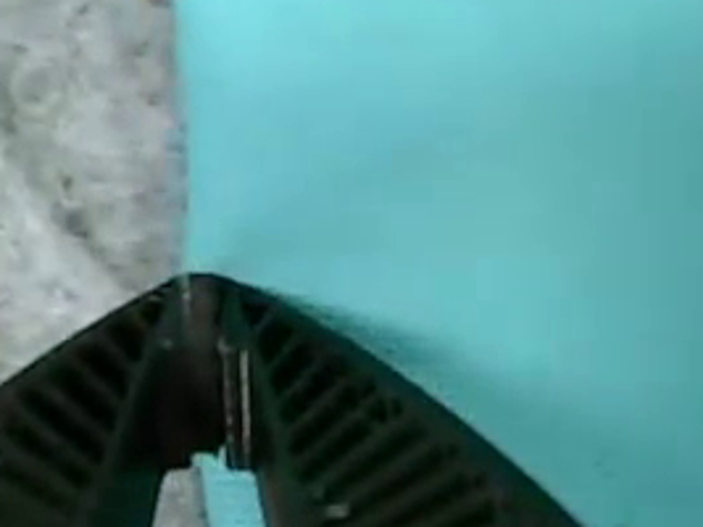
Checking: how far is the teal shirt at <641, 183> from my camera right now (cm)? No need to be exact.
Roughly 12 centimeters.
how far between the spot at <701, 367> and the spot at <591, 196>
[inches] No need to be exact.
Roughly 1 inch.
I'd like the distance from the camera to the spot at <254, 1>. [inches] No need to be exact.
Roughly 4 inches.
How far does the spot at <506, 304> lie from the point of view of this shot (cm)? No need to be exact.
Roughly 13 centimeters.
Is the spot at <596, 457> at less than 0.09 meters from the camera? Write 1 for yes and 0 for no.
0
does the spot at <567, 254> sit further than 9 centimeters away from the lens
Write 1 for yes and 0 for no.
1
